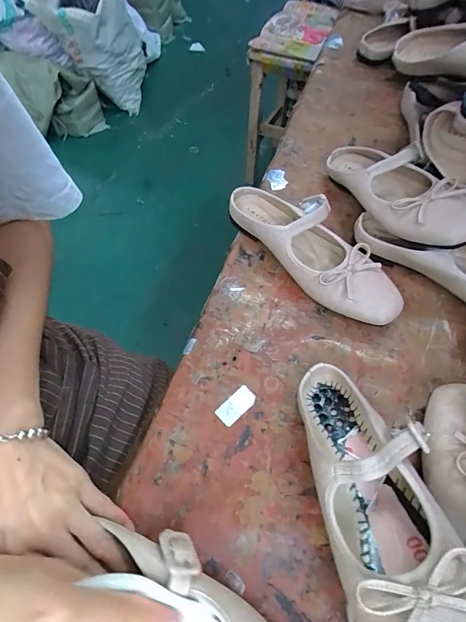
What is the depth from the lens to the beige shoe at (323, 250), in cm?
42.8
